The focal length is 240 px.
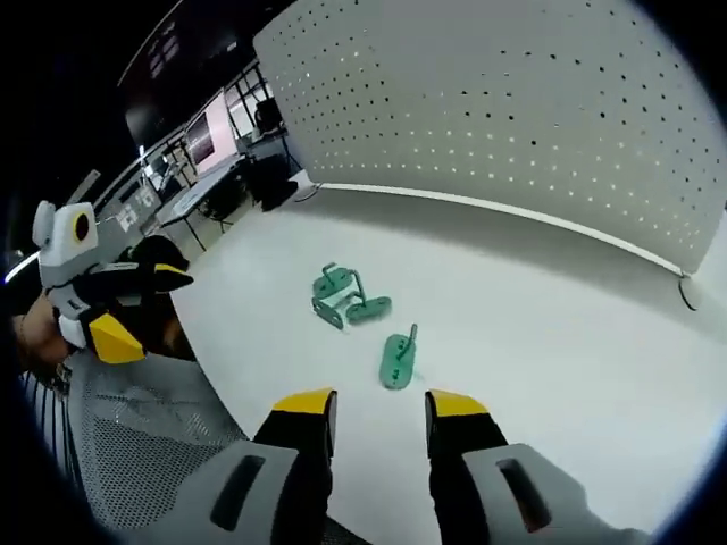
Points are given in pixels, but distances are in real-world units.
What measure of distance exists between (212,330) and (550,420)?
0.39m

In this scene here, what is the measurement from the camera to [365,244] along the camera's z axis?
30.0 centimetres

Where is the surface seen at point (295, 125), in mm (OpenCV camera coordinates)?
(-154, -289, 367)

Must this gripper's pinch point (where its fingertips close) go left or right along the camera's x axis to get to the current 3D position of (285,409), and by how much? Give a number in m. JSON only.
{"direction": "left", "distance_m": 0.047}

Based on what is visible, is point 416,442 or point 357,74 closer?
point 416,442

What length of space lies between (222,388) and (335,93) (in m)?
0.42

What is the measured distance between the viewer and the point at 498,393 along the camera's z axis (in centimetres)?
14.6

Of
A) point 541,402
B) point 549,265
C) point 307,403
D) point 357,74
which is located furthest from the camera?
point 357,74

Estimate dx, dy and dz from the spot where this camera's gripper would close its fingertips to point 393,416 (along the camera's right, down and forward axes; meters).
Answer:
(0.000, 0.046, 0.029)

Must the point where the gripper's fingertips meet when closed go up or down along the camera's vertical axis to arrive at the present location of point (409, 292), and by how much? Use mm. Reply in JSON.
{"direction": "up", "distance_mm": 42}

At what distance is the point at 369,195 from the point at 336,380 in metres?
0.30

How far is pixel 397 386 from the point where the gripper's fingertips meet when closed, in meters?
0.05

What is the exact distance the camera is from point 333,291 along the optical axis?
25.4 cm

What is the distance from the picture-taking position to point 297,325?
0.24 m

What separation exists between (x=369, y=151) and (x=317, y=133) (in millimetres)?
114

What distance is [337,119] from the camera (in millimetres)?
313

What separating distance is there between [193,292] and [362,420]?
1.298 ft

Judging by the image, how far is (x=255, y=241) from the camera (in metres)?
0.40

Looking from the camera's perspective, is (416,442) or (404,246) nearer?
(416,442)

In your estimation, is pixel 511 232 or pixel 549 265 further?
pixel 511 232

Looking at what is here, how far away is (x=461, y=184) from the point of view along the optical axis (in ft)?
0.95

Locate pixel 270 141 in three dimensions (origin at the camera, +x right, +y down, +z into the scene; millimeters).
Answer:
(-1199, -1543, 2185)

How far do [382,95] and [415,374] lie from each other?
32.0 centimetres

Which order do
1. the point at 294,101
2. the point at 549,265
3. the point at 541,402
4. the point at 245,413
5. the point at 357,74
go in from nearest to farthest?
the point at 541,402 → the point at 245,413 → the point at 549,265 → the point at 357,74 → the point at 294,101

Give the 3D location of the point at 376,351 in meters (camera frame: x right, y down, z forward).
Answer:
(-0.001, 0.062, 0.199)

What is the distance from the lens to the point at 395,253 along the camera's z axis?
0.900 ft

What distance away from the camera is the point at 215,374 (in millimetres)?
220
